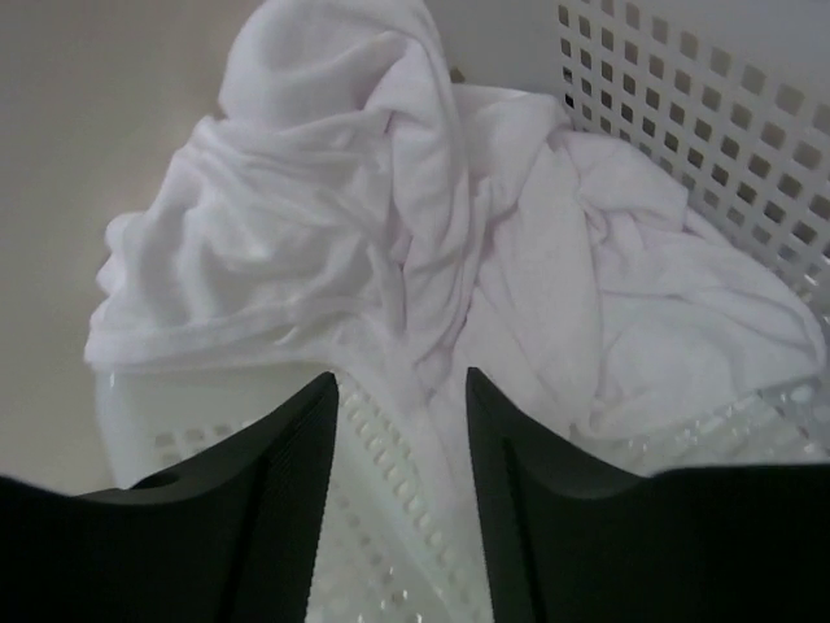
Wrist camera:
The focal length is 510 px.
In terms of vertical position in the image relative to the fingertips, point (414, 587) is further down.
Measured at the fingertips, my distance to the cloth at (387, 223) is 8.8 cm.
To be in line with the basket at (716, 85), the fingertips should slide 9.6 cm right.
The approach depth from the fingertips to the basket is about 7.0 cm.
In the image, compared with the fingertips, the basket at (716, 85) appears higher.
